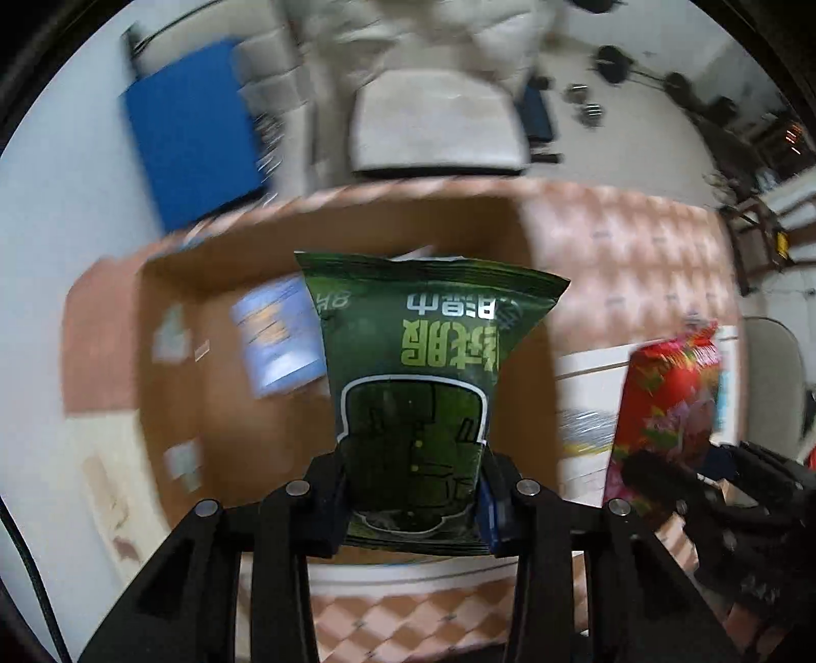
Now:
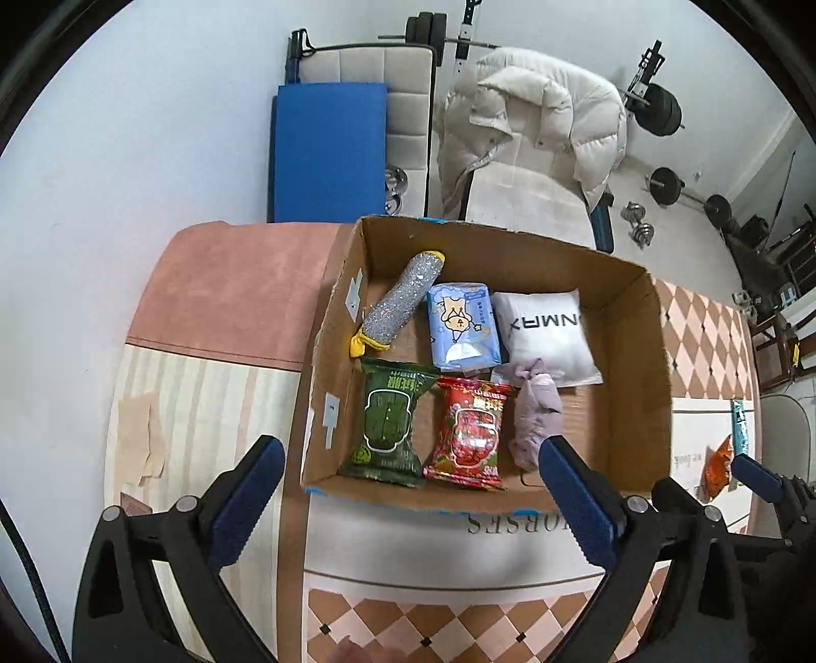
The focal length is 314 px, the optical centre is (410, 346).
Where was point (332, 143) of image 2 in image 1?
[189, 122]
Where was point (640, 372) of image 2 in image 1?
[533, 349]
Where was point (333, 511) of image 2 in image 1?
hidden
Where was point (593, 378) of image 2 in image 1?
hidden
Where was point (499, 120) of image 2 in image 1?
[373, 27]
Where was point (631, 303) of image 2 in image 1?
[515, 245]
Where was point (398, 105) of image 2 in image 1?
[255, 51]
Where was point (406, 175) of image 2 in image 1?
[285, 118]
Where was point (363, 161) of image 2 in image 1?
[225, 127]
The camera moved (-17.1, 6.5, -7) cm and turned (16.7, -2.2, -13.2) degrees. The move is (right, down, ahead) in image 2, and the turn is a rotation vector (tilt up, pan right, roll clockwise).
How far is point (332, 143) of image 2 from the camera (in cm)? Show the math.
Match in image 1: (189, 122)
Lens distortion: too large to triangulate
Estimated depth ≈ 66.6 cm
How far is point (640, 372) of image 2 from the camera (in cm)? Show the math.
Match in image 1: (533, 349)
Lens distortion: too large to triangulate
Estimated depth ≈ 29.4 cm
